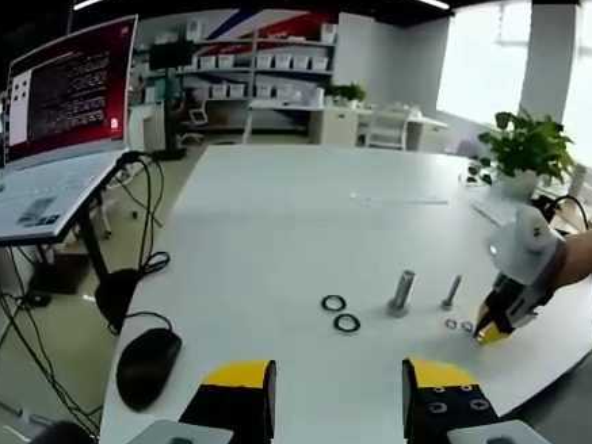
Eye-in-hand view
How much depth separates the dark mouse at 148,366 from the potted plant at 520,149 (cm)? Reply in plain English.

Measured from the camera, the potted plant at 520,149 sits behind the dark mouse at 148,366 by 54.1 centimeters.

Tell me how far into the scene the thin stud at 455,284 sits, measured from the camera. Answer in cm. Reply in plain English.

In this image, the depth of the thin stud at 455,284 is roughly 38.2 centimeters.

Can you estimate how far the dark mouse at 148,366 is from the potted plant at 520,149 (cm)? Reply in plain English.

The straight-line distance between the potted plant at 520,149 and the dark mouse at 148,366 is 119.4 centimeters.

